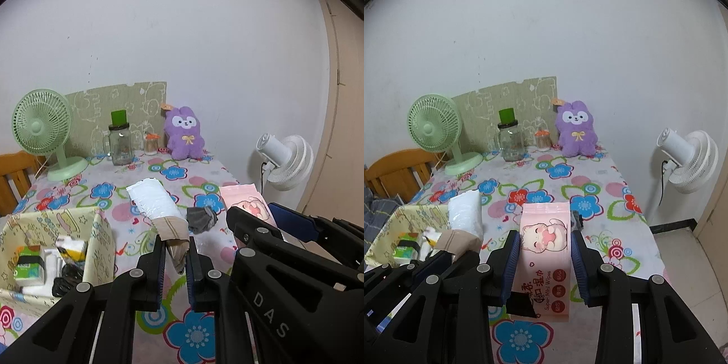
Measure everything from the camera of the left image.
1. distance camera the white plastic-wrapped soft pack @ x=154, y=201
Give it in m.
About 0.135 m
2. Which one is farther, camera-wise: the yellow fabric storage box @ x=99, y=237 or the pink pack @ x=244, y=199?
The yellow fabric storage box
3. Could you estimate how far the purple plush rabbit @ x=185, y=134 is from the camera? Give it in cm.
About 58.5 cm
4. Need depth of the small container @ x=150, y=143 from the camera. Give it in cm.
About 62.2 cm
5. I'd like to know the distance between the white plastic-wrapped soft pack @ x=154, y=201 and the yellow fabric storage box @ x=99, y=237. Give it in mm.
About 125 mm
